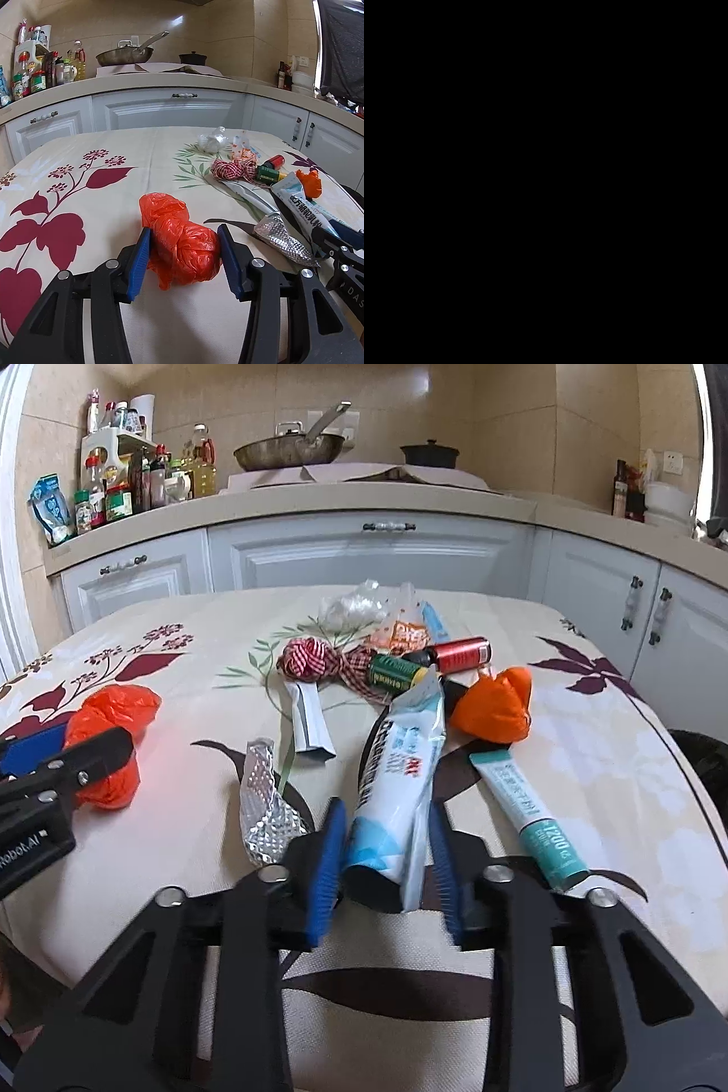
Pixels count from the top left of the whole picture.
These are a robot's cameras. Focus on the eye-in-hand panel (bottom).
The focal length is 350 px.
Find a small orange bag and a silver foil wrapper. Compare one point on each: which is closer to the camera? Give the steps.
Small orange bag: pixel (494, 708), depth: about 17.2 cm
Silver foil wrapper: pixel (266, 810), depth: about 13.2 cm
Compare the depths: 13.2 < 17.2
Closer to the camera: silver foil wrapper
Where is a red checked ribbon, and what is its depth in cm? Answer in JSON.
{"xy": [311, 657], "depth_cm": 22.7}
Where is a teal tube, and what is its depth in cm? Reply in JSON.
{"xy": [534, 810], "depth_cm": 14.0}
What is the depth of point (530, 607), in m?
0.443
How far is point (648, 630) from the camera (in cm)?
53.9
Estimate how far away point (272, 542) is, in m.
0.639
